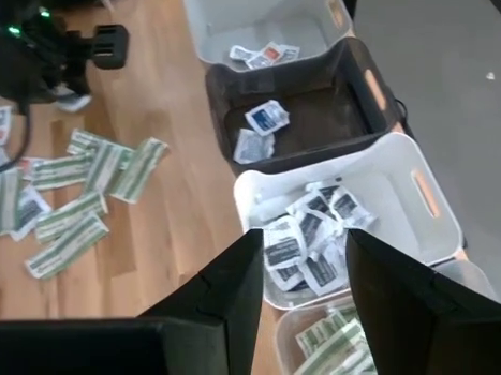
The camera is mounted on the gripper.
Which way must the white bin at (x=247, y=17) move to reach the green-and-white bandage strip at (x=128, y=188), left or right? -> left
Relative to the white bin at (x=247, y=17), is the thin white packet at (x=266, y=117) up or down in the image? -> down
Taking the dark bin at (x=319, y=87) as the fixed target, in which direction, right or left, must the green-and-white bandage strip travel within the frame? -> right
